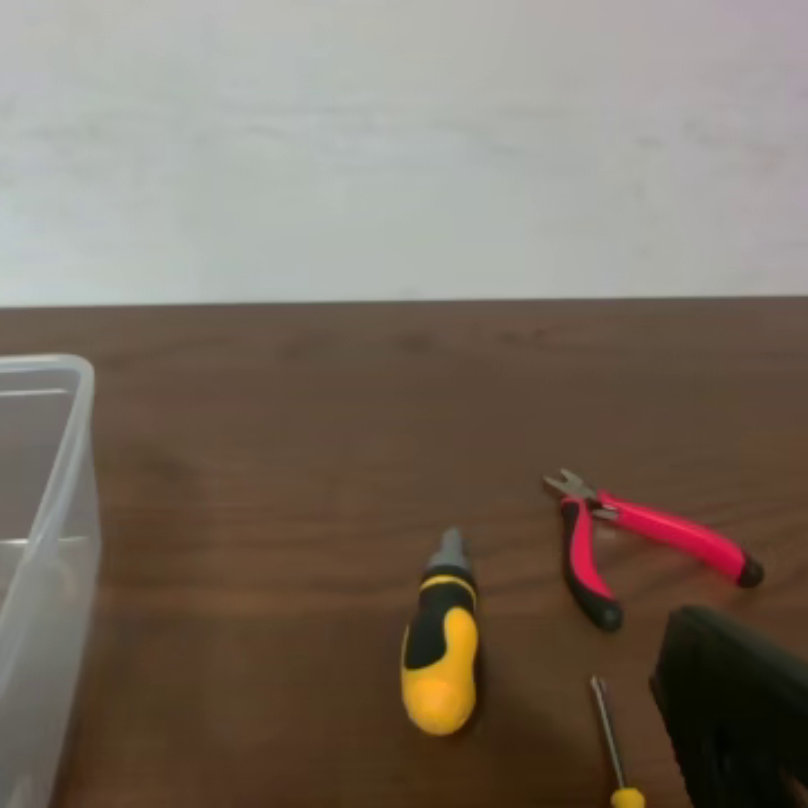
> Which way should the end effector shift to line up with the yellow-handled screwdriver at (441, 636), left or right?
Right, no doubt.
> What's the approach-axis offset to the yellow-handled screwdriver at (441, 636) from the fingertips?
Still 14.0 cm.
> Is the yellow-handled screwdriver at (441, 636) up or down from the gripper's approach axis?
It's down.
